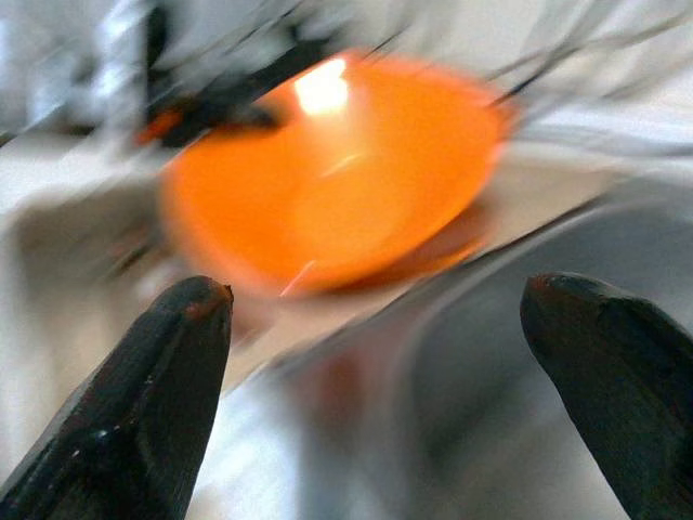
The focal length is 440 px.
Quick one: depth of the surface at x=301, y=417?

168 millimeters

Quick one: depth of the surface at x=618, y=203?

339 millimeters

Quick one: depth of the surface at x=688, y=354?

63 millimeters

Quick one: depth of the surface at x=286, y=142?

344 millimeters

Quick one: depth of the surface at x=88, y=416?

57 millimeters

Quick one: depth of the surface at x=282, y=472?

147 millimeters

